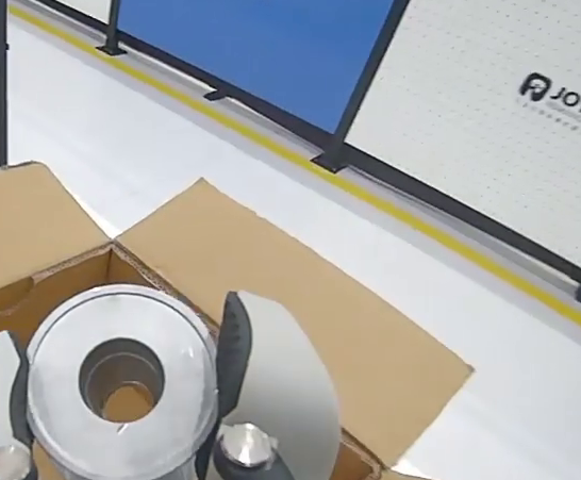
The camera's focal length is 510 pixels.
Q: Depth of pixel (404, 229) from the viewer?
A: About 2330 mm.
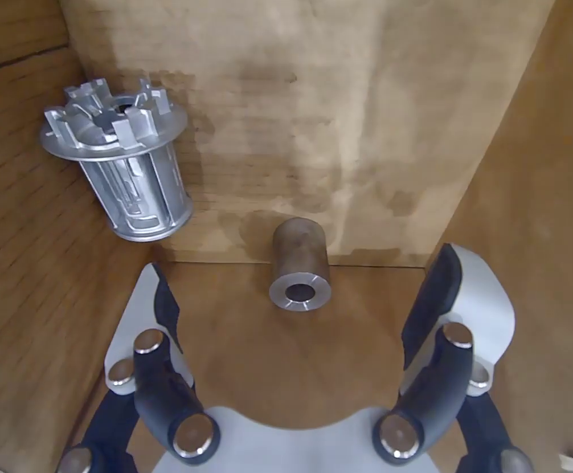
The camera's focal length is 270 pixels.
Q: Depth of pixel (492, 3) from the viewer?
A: About 125 mm.
